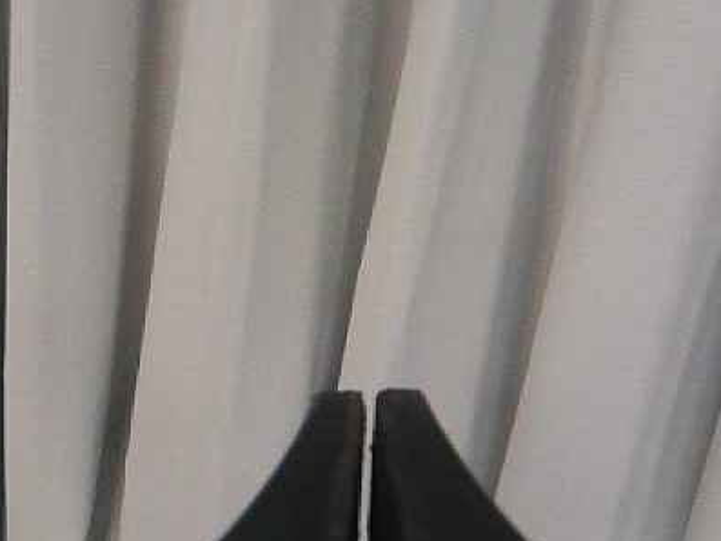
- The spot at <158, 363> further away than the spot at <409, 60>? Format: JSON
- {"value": true}
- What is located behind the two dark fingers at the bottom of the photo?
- A pale, pleated curtain is behind the two dark fingers.
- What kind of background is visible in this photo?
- The background is pale fabric hanging in vertical folds, resembling a curtain.
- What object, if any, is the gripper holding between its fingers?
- Nothing visible
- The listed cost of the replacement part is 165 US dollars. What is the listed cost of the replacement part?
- 165 US dollars
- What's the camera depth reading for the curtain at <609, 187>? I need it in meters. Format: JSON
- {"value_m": 0.492}
